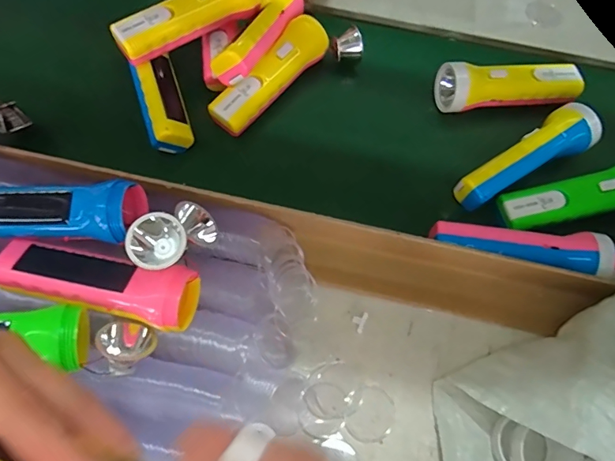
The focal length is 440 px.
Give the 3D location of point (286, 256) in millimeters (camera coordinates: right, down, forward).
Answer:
(-19, 23, 402)

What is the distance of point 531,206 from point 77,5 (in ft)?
1.972

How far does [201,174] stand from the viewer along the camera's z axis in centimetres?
51.4

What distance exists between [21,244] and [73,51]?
0.318 metres

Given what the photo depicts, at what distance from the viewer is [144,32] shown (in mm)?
444

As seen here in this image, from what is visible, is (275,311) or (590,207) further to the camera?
(590,207)

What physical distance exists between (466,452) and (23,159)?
0.477m

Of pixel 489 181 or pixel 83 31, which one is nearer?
pixel 489 181

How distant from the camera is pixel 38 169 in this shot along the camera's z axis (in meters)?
0.414

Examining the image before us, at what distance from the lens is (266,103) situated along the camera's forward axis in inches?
19.36

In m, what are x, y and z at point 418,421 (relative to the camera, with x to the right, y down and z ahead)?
(0.096, 0.166, 0.383)

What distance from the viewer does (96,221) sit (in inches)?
13.90

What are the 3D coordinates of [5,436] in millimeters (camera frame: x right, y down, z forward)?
(-106, 73, 156)

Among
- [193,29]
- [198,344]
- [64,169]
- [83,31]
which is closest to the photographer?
[198,344]

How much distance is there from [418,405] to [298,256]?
0.169 meters

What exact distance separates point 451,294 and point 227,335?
8.27 inches

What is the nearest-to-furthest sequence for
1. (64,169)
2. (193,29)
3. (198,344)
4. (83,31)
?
(198,344) → (64,169) → (193,29) → (83,31)

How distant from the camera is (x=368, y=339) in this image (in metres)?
0.404

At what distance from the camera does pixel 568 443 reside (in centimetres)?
31.8

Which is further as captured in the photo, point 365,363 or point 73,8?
point 73,8

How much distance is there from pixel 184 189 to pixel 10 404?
0.266m

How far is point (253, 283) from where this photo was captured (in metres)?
0.400

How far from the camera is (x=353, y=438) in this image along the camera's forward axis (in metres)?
0.377
